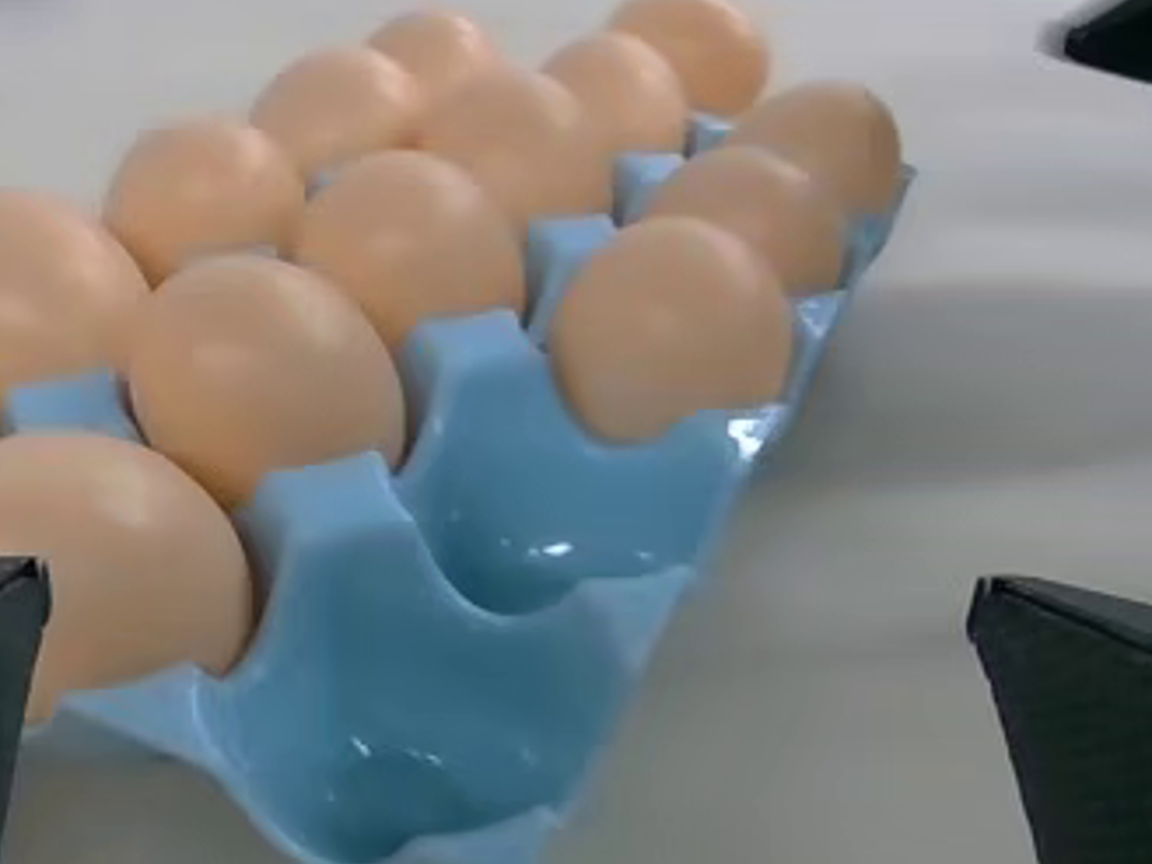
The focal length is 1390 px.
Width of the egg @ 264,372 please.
3.8 cm
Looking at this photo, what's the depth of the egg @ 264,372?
20.4 cm
